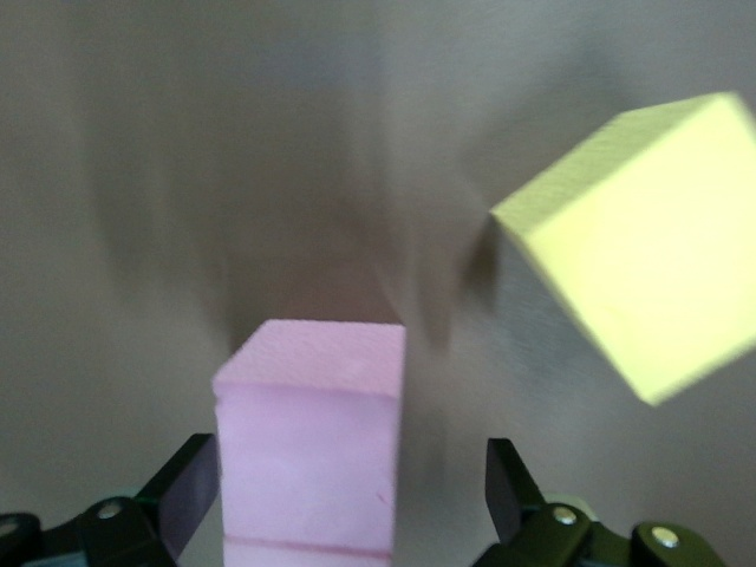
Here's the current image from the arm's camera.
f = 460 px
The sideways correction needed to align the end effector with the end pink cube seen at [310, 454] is 1.1 cm to the left.
